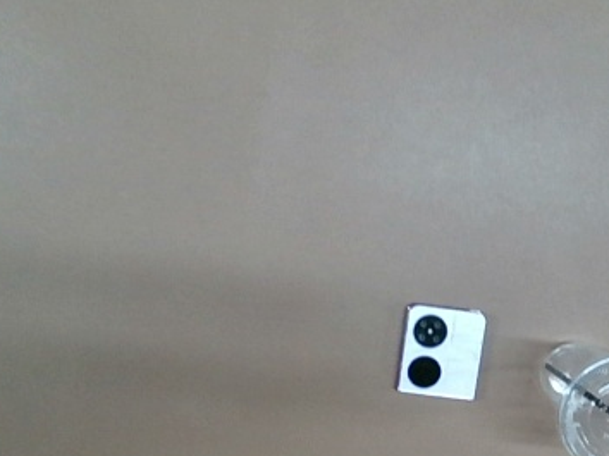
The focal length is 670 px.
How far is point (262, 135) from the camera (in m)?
0.607
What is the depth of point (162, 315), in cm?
63.4
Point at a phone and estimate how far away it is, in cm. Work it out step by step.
Location: (442, 338)
Edge pixels: (435, 397), (447, 308)
Apparent span = √((447 − 435)² + (397 − 308)²) = 90 px
Real span ≈ 8.6 cm
Distance from the camera = focal length × real span ÷ apparent span = 670 × 8.6 ÷ 90 = 64.0 cm
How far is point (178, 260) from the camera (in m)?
0.625
